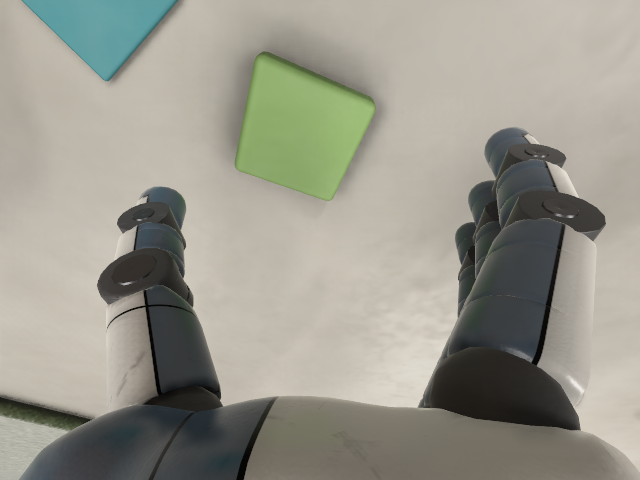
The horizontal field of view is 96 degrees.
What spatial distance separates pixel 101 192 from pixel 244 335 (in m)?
0.27

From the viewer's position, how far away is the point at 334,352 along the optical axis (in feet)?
1.55

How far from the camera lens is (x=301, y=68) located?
19.7cm

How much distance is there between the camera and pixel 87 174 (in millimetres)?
270

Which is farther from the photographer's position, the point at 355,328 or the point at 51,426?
the point at 51,426

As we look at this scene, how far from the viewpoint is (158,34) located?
197mm

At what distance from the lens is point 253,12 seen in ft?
0.61

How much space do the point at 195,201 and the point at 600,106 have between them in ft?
1.15

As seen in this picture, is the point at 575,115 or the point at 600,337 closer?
the point at 575,115

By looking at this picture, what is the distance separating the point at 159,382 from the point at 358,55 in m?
0.22

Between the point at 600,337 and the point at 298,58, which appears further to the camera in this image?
the point at 600,337

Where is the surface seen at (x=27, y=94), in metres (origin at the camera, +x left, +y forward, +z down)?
(0.230, 0.225, -0.114)

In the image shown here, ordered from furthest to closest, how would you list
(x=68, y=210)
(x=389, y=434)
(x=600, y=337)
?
(x=600, y=337) > (x=68, y=210) > (x=389, y=434)

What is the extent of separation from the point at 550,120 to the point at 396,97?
0.12 metres

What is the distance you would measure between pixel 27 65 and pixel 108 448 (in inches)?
11.85

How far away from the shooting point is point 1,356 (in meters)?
0.52

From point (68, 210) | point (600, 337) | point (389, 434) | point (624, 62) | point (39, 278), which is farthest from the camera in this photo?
point (600, 337)

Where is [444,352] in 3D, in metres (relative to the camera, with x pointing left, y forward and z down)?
(-0.032, 0.073, 0.029)

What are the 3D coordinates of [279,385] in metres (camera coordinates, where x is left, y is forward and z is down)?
(0.080, 0.565, 0.287)

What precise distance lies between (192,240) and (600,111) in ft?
1.26

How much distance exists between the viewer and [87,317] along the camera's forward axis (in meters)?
0.43

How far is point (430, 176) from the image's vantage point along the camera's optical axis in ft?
0.85

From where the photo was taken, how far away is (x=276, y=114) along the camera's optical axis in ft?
0.68
